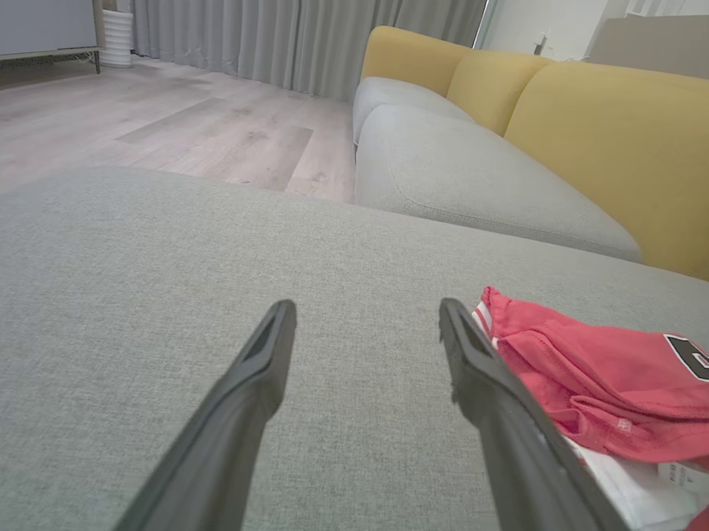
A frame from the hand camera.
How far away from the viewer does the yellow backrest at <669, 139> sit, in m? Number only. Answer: 0.755
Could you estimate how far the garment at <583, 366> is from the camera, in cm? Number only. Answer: 21.3
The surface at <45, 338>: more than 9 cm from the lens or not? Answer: Yep.
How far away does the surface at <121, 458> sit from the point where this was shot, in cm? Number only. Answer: 16.3
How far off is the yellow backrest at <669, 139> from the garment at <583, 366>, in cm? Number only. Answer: 84.2
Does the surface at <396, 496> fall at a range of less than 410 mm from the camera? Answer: Yep.
